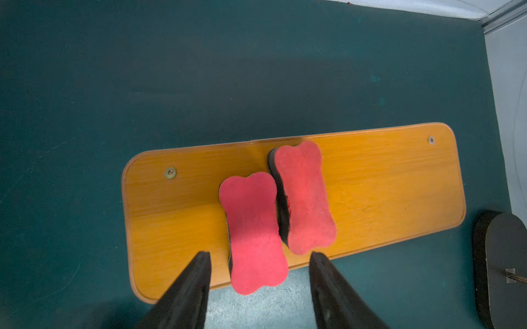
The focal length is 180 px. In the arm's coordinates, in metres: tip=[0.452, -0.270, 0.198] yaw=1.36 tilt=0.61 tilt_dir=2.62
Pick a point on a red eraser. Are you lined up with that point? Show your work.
Red eraser: at (258, 267)
Where the gripper would land if it went straight down: (253, 247)
Error right in the image ~ 0.003 m
Error up in the image ~ -0.012 m
Image right, in the arm's axes = (cos(yaw), sin(yaw)) = (cos(1.36), sin(1.36)) = (0.209, 0.978)
Image up, in the arm's axes = (-sin(yaw), cos(yaw)) = (-0.978, 0.209)
Move = error right * image right + error up * image up = 0.003 * (0.209, 0.978) + (-0.012) * (-0.978, 0.209) = (0.012, 0.000) m
Goal = tip + move = (0.452, -0.270) + (0.012, 0.000) = (0.464, -0.270) m
Distance to move = sqrt(0.012**2 + 0.000**2) = 0.012 m
Lined up (within 0.02 m)? 0.012 < 0.02, so yes
